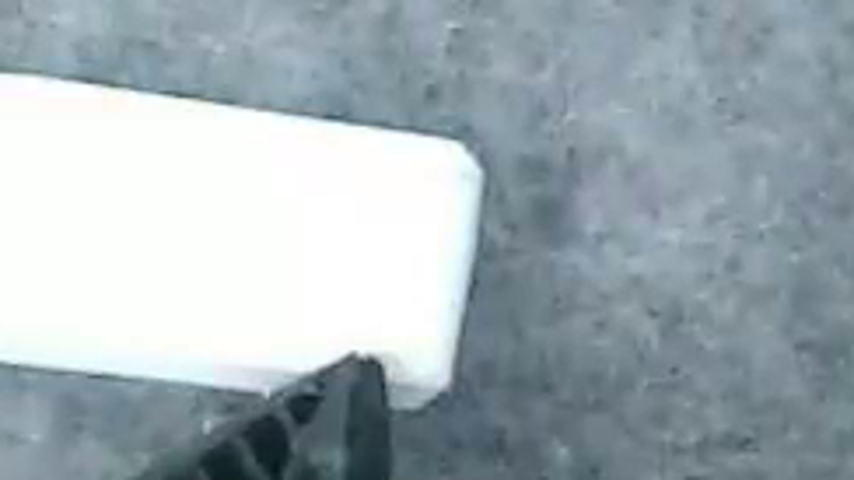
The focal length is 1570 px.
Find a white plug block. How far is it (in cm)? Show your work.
Location: (127, 225)
Edges: (76, 369), (108, 90)
Size in pixels = sqrt((108 - 76)**2 + (369 - 90)**2) = 281 px
Real size ~ 2.3 cm
Depth = focal length * real size / size in pixels = 1570 * 2.3 / 281 = 12.9 cm
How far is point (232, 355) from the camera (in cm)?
13.3
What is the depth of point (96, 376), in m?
0.141
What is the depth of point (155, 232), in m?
0.131
